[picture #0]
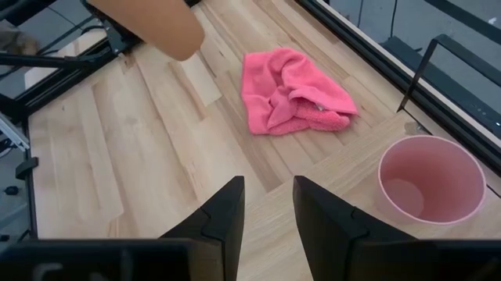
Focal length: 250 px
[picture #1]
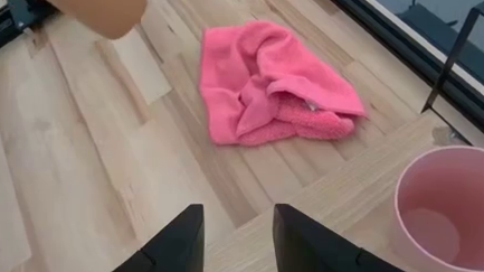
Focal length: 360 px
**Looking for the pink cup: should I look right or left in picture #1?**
Right

